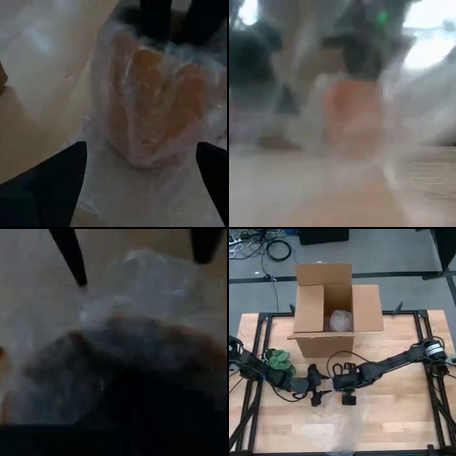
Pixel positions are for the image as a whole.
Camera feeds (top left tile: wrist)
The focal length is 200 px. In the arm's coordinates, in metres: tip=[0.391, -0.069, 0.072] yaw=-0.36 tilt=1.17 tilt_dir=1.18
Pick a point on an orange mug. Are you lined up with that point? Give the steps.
Orange mug: pixel (172, 108)
Where the gripper would land if lowered straight down: (130, 205)
Gap right in the picture ≈ 0.019 m
Gap up in the picture ≈ 0.024 m
Picture right, in the arm's axes = (cos(yaw), sin(yaw)) = (cos(-0.36), sin(-0.36)) = (0.936, -0.352)
Picture up, in the arm's axes = (-sin(yaw), cos(yaw)) = (0.352, 0.936)
Move = gap right × picture right + gap up × picture up = 0.019 × (0.936, -0.352) + 0.024 × (0.352, 0.936) = (0.026, 0.016) m
Target = tip + move = (0.391, -0.069) + (0.026, 0.016) = (0.417, -0.053) m
Length of the move = √(0.026² + 0.016²) = 0.031 m
Lined up (within 0.02 m)? 0.031 ≥ 0.02, so no
